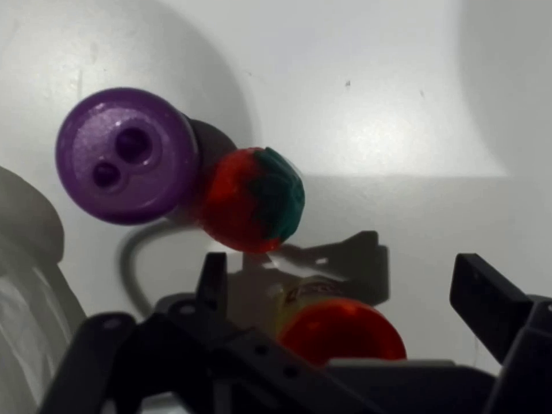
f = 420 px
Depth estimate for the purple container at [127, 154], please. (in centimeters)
13.3 centimeters
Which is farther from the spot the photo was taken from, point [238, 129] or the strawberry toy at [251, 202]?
point [238, 129]
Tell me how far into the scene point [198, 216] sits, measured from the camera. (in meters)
0.163 meters
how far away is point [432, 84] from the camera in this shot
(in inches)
7.8 inches
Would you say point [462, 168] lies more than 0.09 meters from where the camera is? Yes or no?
yes
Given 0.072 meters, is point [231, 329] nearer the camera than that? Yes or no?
no
